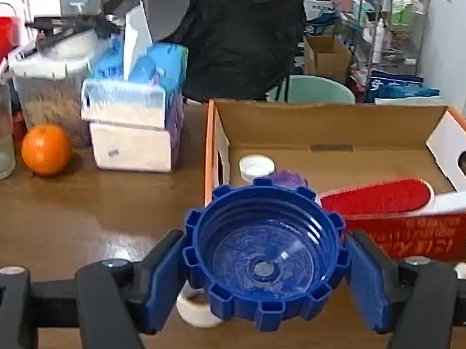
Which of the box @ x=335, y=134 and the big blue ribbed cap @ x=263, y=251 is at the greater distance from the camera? The box is more distant.
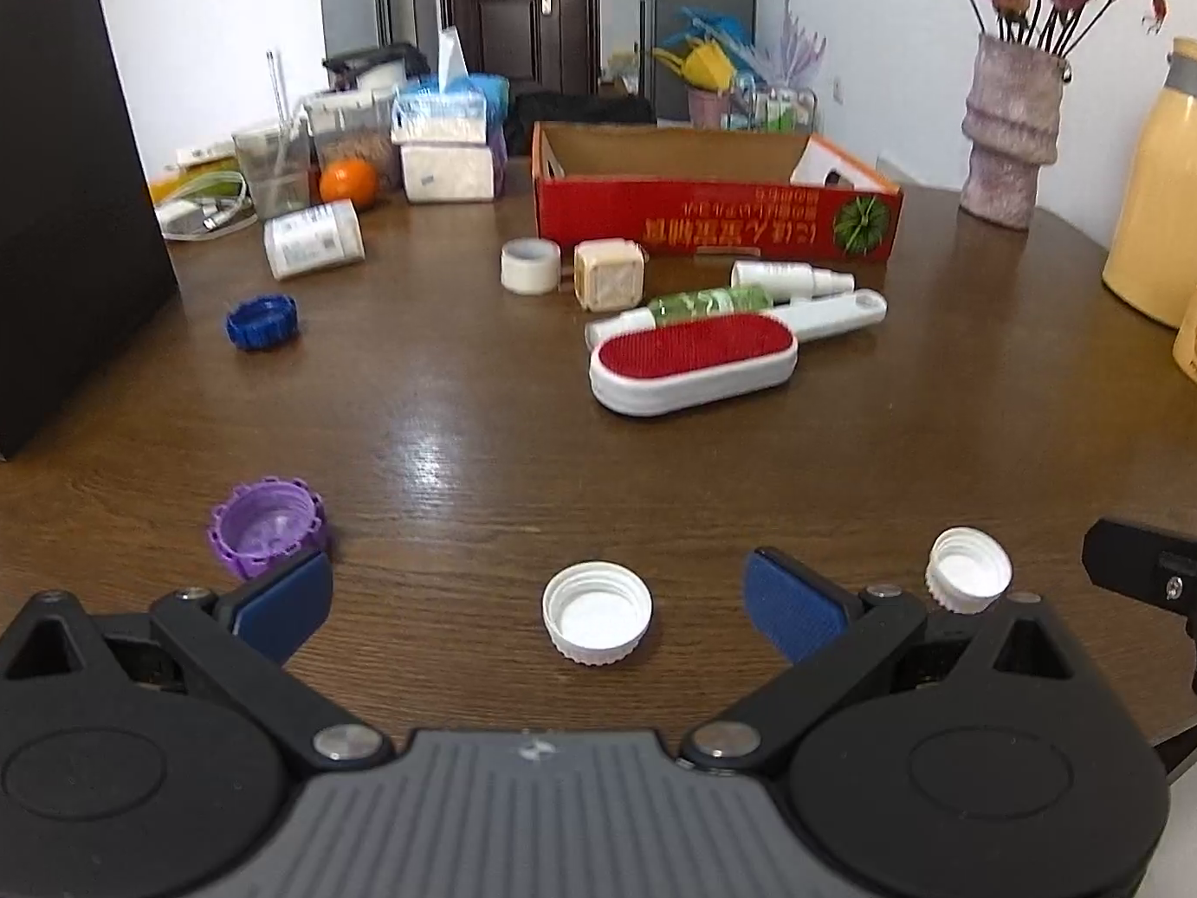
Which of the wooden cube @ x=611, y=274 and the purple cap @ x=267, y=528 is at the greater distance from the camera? The wooden cube is more distant.
